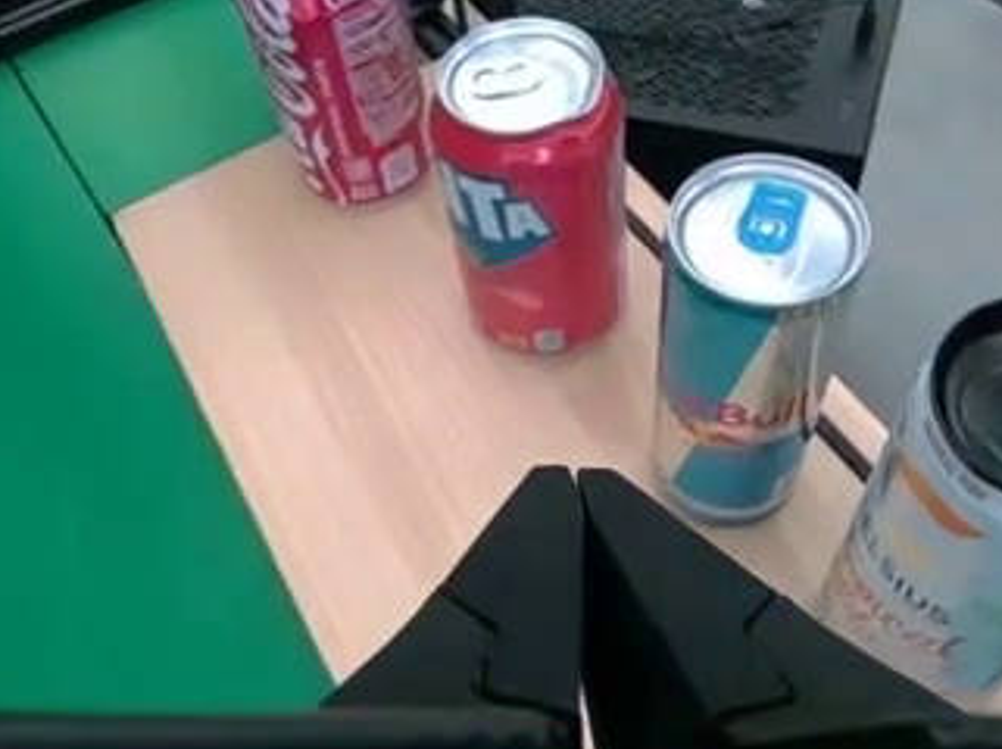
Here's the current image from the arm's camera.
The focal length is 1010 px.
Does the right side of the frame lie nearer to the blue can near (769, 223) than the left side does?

yes

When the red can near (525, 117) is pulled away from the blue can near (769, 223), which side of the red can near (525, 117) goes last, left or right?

right

